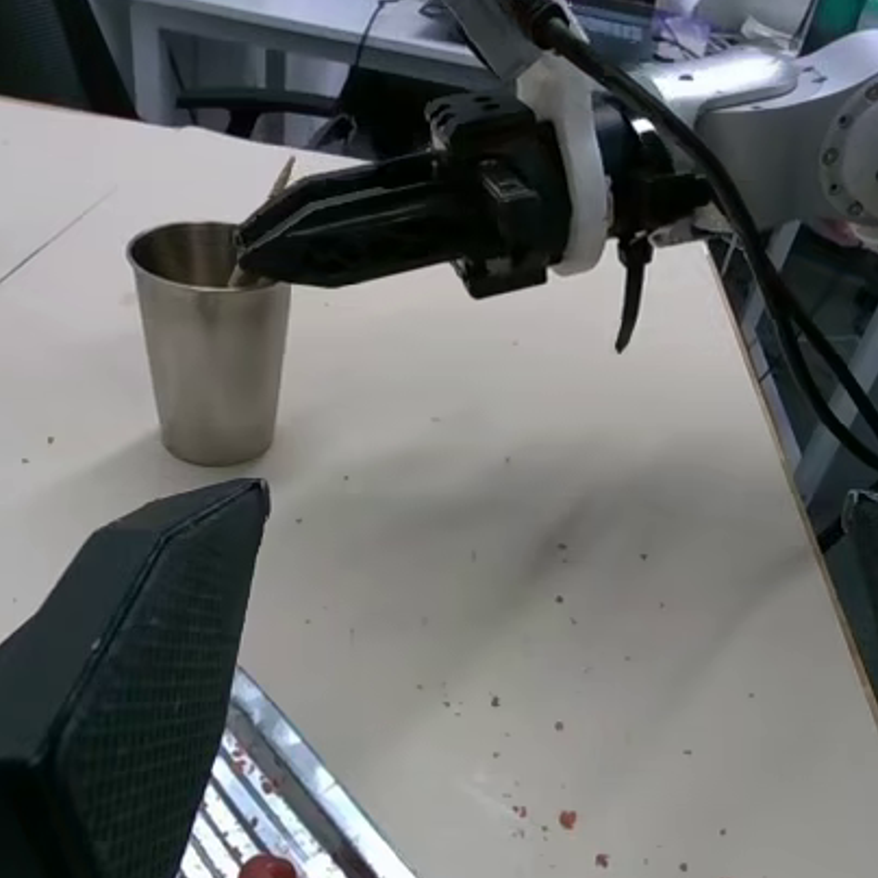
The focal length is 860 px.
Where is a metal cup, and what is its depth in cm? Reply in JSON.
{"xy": [218, 337], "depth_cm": 31.9}
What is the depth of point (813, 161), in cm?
29.4
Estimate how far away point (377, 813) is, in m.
0.238
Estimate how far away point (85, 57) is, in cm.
107.6
